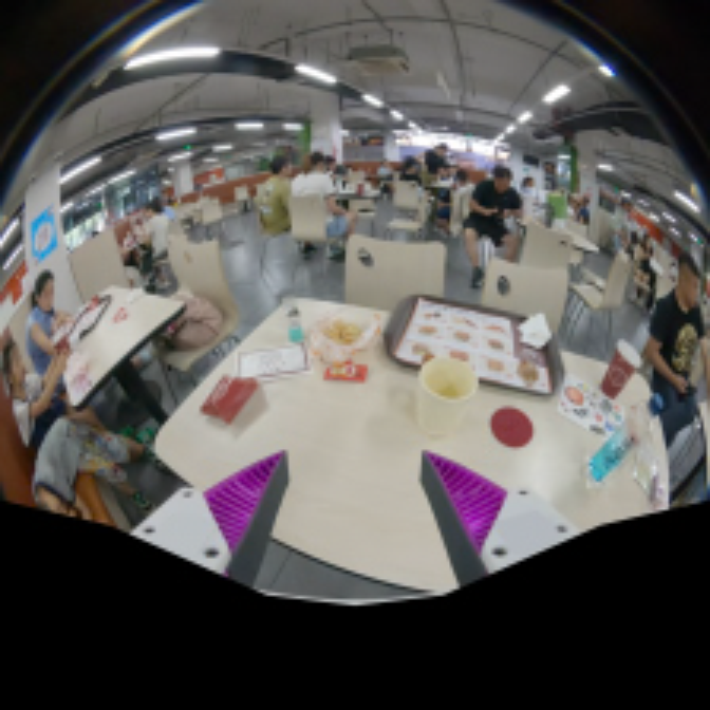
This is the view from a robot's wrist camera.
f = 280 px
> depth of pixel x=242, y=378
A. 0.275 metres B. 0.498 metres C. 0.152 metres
B
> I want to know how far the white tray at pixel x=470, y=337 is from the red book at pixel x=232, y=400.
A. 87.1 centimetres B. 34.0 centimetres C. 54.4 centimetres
C
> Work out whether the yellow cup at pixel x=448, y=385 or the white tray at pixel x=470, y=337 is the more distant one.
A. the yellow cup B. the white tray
B
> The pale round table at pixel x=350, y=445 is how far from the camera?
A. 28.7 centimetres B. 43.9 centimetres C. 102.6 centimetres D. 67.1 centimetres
B
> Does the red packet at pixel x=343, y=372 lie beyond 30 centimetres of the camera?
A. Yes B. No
A
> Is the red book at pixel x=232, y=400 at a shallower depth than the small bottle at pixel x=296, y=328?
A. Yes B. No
A
